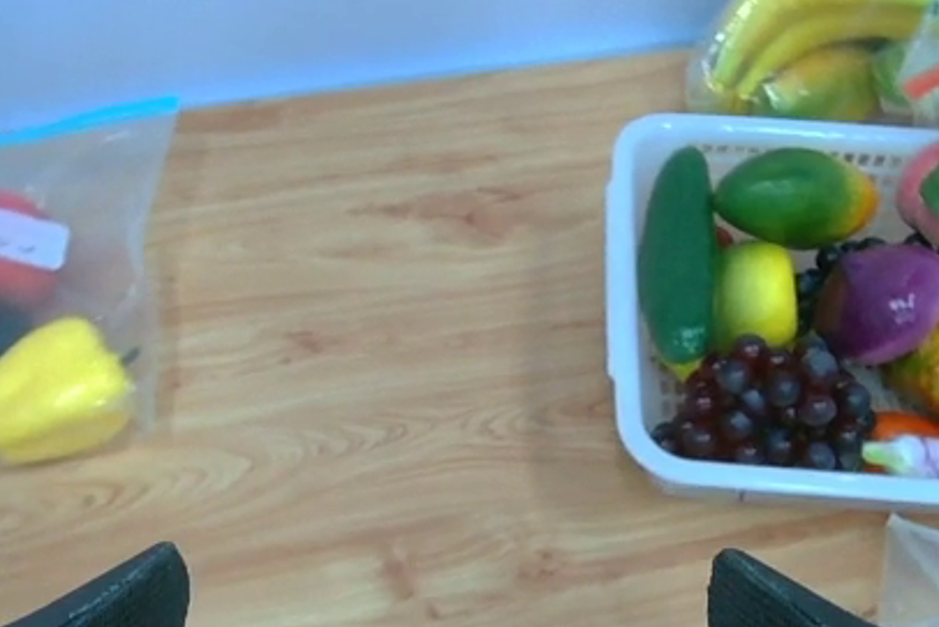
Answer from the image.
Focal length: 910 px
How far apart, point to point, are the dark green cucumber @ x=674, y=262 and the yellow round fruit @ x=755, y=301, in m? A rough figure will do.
About 0.06 metres.
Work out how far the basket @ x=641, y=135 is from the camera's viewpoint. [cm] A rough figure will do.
About 58 centimetres.
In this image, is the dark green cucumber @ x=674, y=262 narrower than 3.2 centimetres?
No.
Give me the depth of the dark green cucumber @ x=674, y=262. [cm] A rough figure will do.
About 52 centimetres.
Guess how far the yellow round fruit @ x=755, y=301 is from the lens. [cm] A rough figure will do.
About 54 centimetres.
